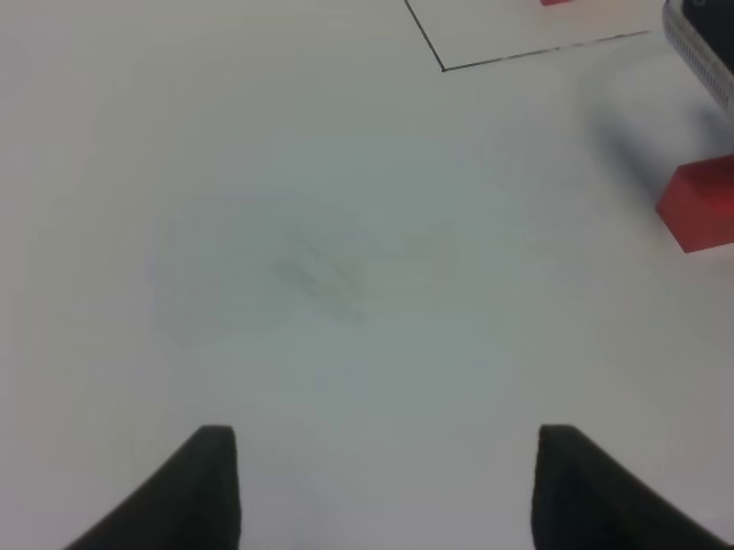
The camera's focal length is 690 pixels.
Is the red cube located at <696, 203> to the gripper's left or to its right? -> right
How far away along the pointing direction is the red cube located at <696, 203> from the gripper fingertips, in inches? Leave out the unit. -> 11.7
